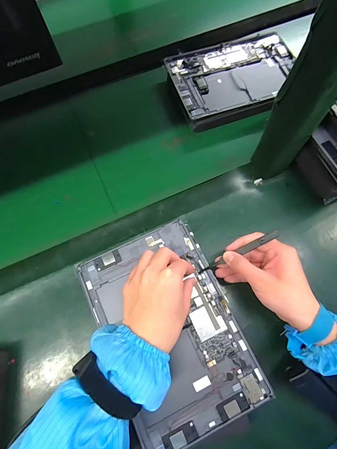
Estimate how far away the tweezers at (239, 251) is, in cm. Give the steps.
Edge pixels: (198, 273), (278, 232)
Real span across the line of sight ~ 11.9 cm
Apparent span = sqrt((278 - 198)**2 + (273 - 232)**2) = 90 px
Focal length ~ 250 px
Distance = focal length * real span / apparent span = 250 * 11.9 / 90 = 33.1 cm
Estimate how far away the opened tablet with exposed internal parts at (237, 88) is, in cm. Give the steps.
Edge pixels: (178, 94), (295, 58)
Real span across the line of sight ~ 24.5 cm
Apparent span = sqrt((295 - 178)**2 + (94 - 58)**2) = 122 px
Distance = focal length * real span / apparent span = 250 * 24.5 / 122 = 50.2 cm
